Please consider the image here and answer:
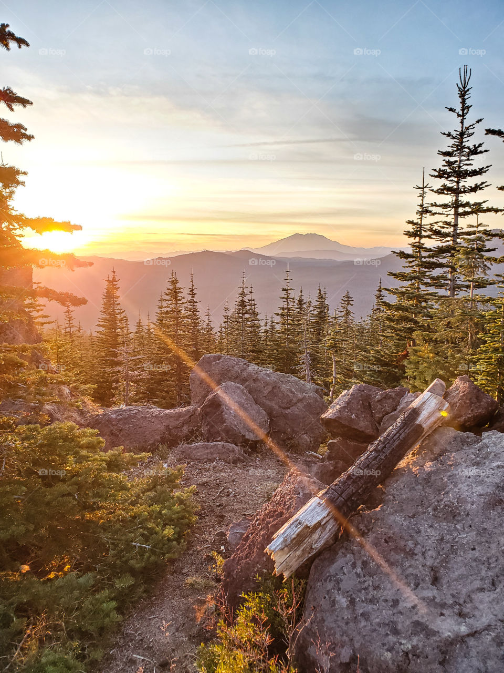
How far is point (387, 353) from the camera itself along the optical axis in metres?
25.7

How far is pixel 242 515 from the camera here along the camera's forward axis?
375 inches

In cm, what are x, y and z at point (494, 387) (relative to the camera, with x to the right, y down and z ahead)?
(859, 181, 1267)

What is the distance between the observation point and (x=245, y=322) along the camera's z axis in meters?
41.5

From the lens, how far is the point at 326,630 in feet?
16.5

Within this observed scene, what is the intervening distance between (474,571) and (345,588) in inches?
71.5

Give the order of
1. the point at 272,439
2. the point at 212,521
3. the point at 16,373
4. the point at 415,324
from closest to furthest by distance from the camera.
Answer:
the point at 16,373, the point at 212,521, the point at 272,439, the point at 415,324

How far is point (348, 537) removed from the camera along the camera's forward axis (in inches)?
237

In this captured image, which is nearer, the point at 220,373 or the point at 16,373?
the point at 16,373

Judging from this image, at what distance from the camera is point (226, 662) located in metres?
4.62

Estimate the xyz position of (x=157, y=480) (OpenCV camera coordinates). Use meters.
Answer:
(-2.38, 3.60, 8.96)

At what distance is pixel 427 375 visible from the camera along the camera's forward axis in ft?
45.1

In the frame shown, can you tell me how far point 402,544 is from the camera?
5.61 meters

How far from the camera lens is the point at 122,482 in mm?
7258

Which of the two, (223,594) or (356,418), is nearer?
(223,594)

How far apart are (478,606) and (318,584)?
2.14 meters

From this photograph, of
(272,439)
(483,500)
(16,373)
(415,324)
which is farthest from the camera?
(415,324)

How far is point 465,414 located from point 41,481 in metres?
8.84

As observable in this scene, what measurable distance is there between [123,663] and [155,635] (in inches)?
22.7

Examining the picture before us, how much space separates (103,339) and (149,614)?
3910 cm

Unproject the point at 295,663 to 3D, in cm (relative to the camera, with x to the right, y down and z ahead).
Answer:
(63, 467, 512)

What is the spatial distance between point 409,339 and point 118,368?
22.5 meters
